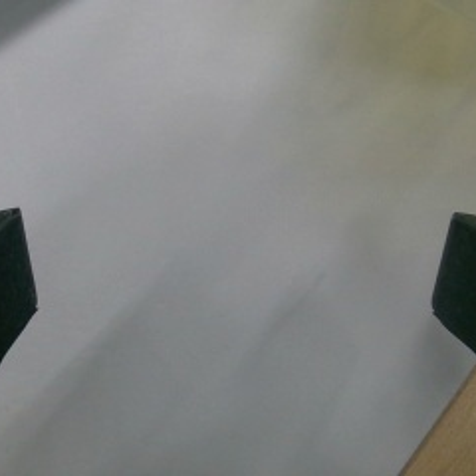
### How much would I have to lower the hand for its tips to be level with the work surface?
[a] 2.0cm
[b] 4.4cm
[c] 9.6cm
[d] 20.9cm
a

